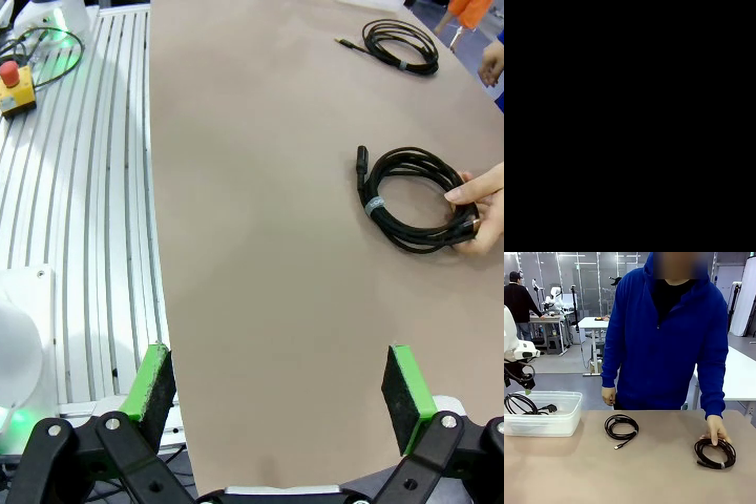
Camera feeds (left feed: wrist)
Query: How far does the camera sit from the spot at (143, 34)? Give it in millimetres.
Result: About 791mm
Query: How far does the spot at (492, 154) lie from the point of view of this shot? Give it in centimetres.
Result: About 47.6cm
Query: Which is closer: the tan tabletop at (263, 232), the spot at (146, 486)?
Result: The spot at (146, 486)
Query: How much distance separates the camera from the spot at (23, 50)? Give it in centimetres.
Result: About 66.7cm
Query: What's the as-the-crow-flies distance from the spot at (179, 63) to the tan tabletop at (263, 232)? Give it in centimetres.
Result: About 30.3cm
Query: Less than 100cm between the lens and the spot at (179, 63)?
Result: Yes
